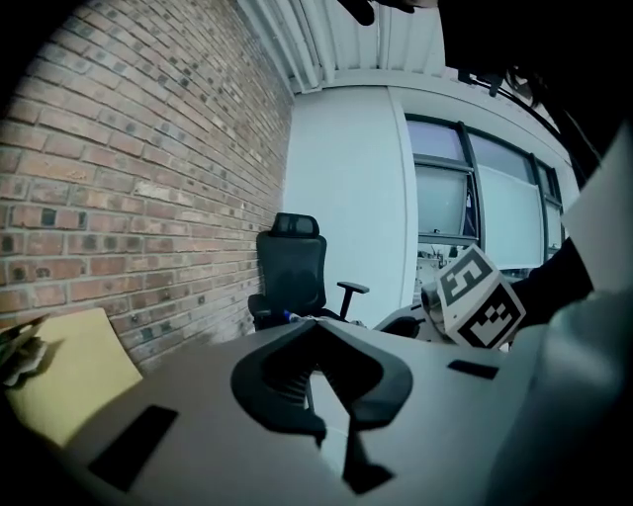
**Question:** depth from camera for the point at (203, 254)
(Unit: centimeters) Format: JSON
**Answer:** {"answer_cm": 56.3}

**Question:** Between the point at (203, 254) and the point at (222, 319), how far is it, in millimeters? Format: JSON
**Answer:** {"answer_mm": 356}

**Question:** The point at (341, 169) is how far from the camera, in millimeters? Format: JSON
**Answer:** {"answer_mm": 1196}

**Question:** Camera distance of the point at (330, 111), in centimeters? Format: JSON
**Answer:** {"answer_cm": 121.2}

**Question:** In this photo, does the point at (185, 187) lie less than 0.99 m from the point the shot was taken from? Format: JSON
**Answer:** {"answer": true}

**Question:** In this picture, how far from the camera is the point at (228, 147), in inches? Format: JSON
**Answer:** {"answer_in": 24.4}

